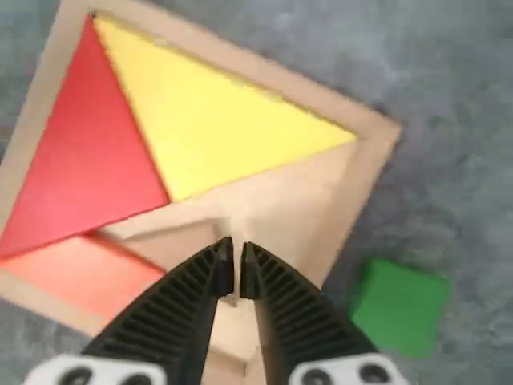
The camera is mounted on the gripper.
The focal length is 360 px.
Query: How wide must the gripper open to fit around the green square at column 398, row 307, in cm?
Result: about 3.3 cm
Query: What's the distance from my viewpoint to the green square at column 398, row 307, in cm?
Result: about 14.3 cm
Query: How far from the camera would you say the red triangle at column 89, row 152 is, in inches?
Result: about 5.2 in
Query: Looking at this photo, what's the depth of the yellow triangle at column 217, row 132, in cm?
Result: about 13.2 cm
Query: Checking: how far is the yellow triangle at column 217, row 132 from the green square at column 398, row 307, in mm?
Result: about 97 mm
